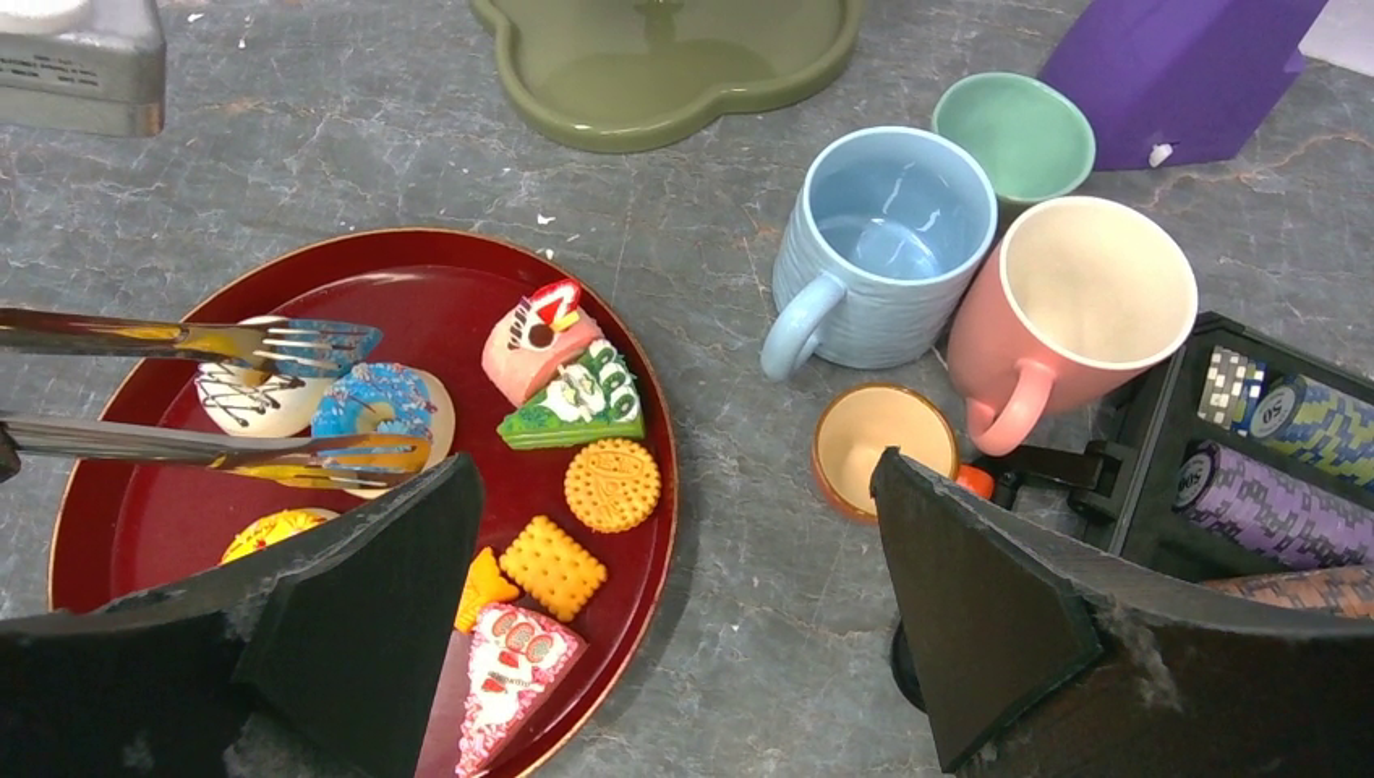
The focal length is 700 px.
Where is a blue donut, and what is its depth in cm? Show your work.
Location: (375, 401)
Opposite edges: (325, 398), (430, 401)
Size in the image = sqrt((430 - 325)^2 + (401 - 398)^2) = 105 px
True size: about 5.3 cm
Depth = focal length * true size / size in the image = 700 * 5.3 / 105 = 35.3 cm
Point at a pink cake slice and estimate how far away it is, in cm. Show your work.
Location: (537, 341)
Opposite edges: (513, 310), (561, 365)
Size in the image = sqrt((561 - 513)^2 + (365 - 310)^2) = 73 px
True size: about 3.5 cm
Depth = focal length * true size / size in the image = 700 * 3.5 / 73 = 33.6 cm
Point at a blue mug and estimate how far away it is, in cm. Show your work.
Location: (895, 214)
Opposite edges: (842, 363), (926, 132)
Size in the image = sqrt((926 - 842)^2 + (363 - 132)^2) = 246 px
True size: about 12.1 cm
Depth = focal length * true size / size in the image = 700 * 12.1 / 246 = 34.4 cm
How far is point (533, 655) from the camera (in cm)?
29.6
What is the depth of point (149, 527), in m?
0.357
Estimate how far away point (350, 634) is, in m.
0.091
